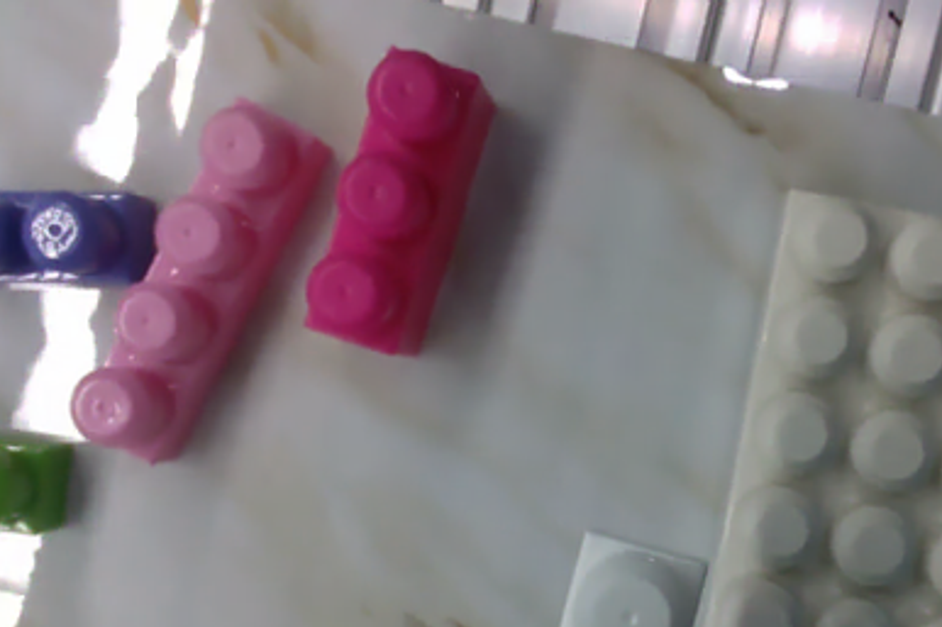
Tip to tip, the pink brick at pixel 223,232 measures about 12 centimeters.
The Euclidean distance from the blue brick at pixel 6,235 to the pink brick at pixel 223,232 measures 7 centimeters.
